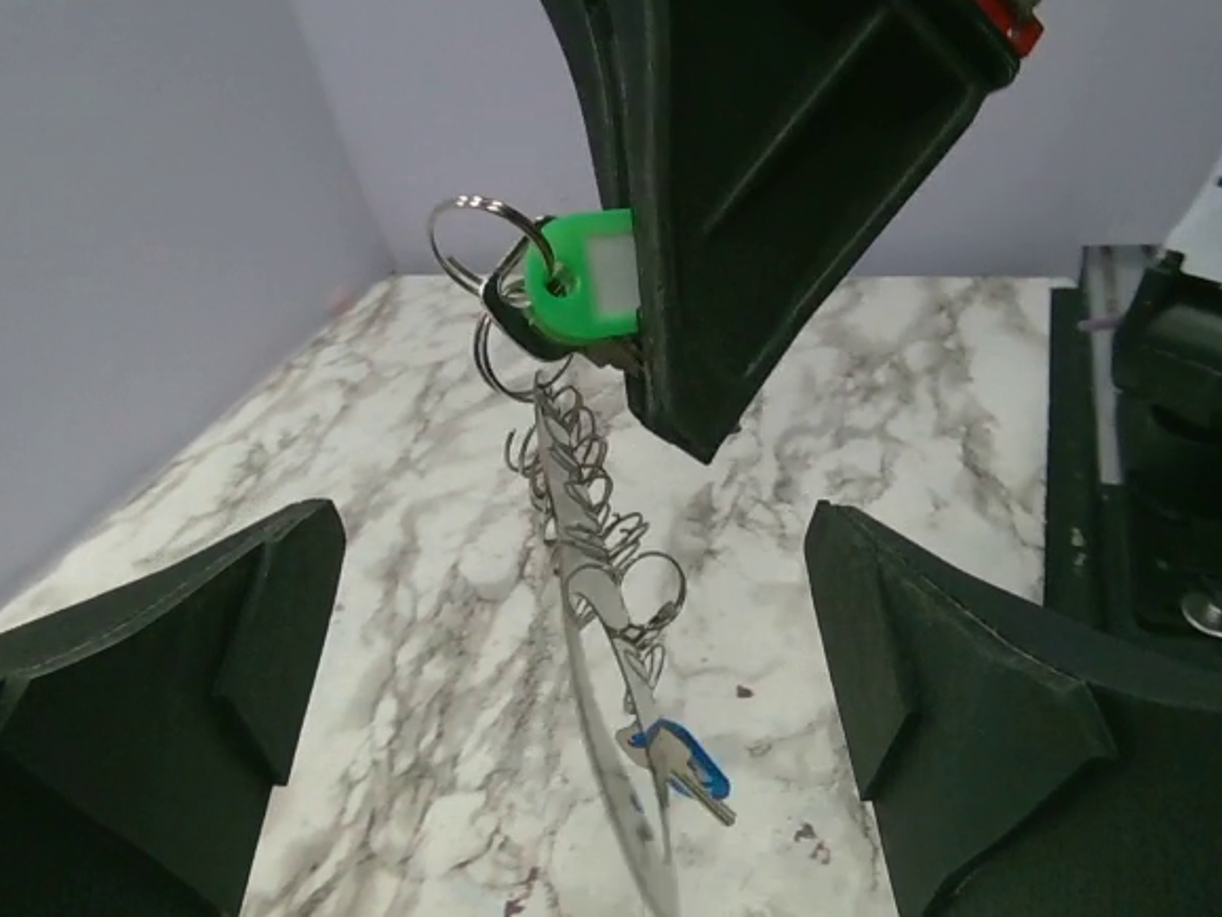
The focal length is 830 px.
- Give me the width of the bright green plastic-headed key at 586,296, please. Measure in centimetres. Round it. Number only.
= 2
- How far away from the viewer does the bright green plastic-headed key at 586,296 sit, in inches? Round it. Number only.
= 6
